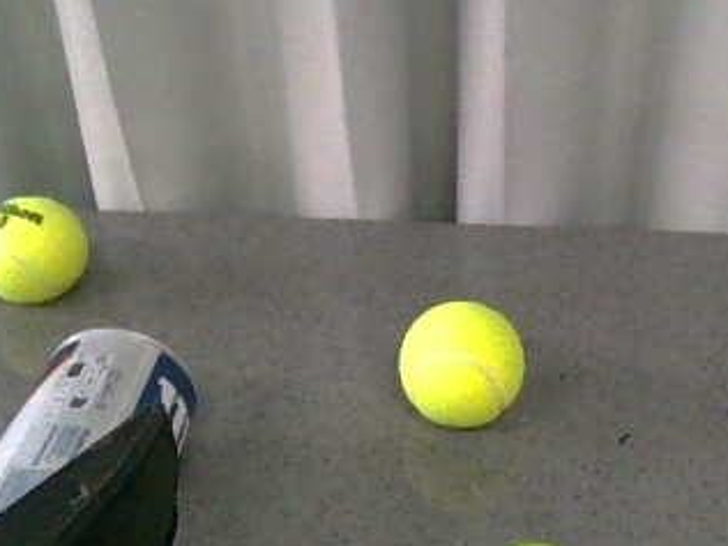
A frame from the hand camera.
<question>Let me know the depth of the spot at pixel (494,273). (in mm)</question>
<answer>645</answer>
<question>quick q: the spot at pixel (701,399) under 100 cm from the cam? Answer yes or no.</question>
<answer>Yes.</answer>
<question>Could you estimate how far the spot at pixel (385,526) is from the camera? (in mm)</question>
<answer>452</answer>
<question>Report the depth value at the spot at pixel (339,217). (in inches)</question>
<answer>28.4</answer>
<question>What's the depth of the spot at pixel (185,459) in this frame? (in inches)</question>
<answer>19.7</answer>
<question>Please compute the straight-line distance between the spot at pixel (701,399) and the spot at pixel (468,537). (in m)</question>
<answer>0.173</answer>
